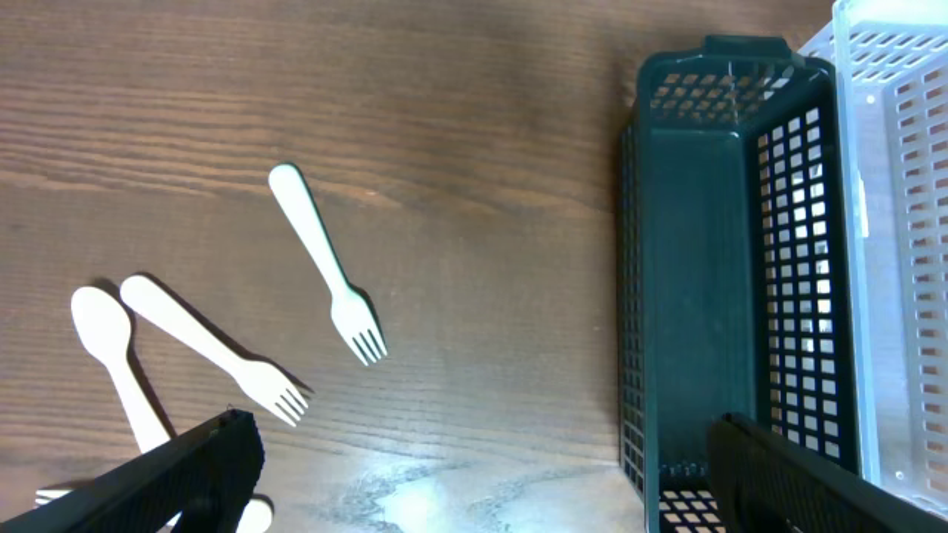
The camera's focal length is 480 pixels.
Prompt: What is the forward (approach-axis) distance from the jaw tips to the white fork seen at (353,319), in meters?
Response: Approximately 0.221 meters.

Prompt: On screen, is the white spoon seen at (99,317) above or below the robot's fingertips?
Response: The white spoon seen at (99,317) appears above the robot's fingertips in the picture.

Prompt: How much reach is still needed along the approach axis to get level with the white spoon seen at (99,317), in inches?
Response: 8.5 inches along the approach axis.

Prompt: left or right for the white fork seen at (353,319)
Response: Left, as far as I can tell.

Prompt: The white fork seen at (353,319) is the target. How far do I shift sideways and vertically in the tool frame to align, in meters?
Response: The gripper should go 0.089 meters to the left and 0.112 meters down.

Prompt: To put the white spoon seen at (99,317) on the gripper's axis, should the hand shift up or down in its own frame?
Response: It's down.

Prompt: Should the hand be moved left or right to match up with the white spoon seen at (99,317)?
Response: Left, judging by the image.

